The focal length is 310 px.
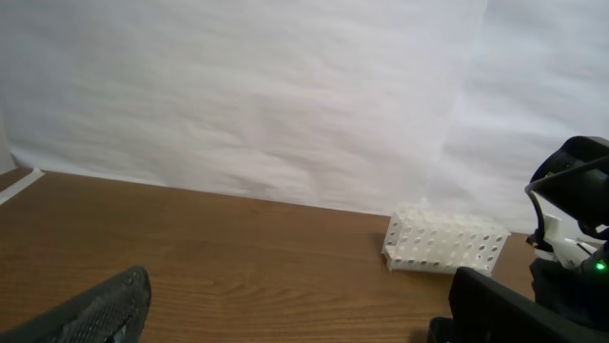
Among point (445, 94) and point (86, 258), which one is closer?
point (86, 258)

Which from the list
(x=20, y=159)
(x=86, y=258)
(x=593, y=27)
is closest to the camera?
(x=86, y=258)

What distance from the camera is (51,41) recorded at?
554 mm

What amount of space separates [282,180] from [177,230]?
232 millimetres

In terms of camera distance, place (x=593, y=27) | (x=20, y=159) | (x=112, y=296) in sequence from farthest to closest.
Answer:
(x=20, y=159) > (x=593, y=27) > (x=112, y=296)

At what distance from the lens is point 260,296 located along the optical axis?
1.355 ft

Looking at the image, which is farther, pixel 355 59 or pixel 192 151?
pixel 192 151

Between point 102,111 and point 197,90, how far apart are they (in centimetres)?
20.1

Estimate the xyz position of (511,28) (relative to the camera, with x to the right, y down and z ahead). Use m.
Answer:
(0.371, -0.252, 0.533)

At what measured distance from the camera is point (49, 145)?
0.635 meters

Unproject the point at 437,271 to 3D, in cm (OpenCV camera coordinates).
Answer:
(23.2, 16.6, 51.5)

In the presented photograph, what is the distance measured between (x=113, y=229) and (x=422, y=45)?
61.6 centimetres

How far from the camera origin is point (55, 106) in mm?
602

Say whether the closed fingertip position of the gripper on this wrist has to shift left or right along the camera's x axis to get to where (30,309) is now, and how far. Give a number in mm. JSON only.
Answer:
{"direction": "left", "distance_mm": 305}

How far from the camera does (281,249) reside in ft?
1.704

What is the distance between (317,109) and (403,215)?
9.93 inches

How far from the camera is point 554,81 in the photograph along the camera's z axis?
56.6cm

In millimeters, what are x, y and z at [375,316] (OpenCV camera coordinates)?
(102, 192, 408)

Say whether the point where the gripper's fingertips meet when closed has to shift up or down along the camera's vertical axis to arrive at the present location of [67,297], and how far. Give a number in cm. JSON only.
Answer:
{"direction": "down", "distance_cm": 11.5}

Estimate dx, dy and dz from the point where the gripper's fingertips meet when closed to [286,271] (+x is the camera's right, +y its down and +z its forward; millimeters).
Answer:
(-19, 115, 373)

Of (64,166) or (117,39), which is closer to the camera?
(117,39)

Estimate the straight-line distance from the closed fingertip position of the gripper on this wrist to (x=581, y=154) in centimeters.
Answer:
31.3

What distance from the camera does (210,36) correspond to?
544 mm

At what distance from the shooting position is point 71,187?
60.4 centimetres

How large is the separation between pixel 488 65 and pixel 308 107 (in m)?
0.337

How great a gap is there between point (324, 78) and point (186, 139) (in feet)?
0.983

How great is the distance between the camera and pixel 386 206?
677 mm
